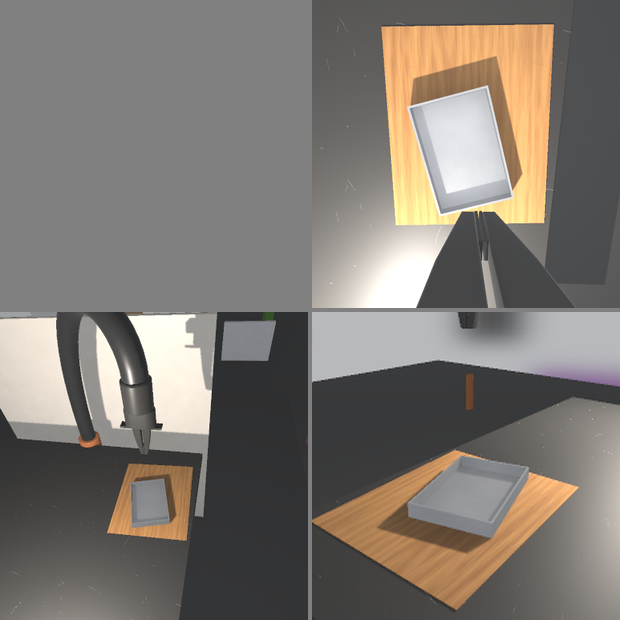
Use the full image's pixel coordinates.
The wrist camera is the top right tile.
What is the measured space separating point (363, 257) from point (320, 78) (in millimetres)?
297

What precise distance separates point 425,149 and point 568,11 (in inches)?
11.32

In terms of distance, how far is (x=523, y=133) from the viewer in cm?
35.1

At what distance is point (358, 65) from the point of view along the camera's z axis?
334 millimetres

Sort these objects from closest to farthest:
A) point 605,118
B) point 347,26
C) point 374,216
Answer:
1. point 347,26
2. point 374,216
3. point 605,118

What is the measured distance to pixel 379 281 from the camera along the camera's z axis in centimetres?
39.6

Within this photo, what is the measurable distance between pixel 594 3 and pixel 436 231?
1230mm

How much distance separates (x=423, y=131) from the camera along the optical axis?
347 millimetres

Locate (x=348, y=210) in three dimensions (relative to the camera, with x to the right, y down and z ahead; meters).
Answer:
(-0.193, 0.092, 0.373)

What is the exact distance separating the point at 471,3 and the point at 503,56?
85 millimetres

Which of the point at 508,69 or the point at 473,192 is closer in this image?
the point at 508,69

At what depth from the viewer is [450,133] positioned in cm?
34.7

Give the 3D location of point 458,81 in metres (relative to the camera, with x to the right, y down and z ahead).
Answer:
(-0.012, -0.108, 0.337)

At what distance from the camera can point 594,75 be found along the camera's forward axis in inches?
43.06

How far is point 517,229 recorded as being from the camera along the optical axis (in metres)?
0.380

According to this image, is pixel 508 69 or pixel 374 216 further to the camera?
pixel 374 216

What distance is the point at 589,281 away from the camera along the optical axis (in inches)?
50.70
